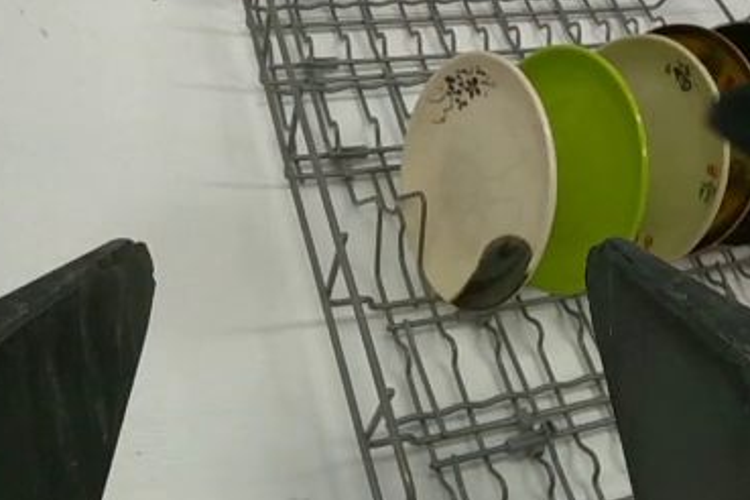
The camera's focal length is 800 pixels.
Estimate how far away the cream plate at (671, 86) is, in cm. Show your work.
Real span ≈ 13.0 cm
Opposite edges: (651, 34), (694, 245)
Span in pixels = √((694 - 651)² + (245 - 34)²) = 215 px
Distance from the camera = focal length · real span / span in pixels = 800 · 13.0 / 215 = 48.4 cm
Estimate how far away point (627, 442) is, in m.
0.130
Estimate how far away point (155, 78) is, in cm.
54.8
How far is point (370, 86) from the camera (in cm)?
58.2
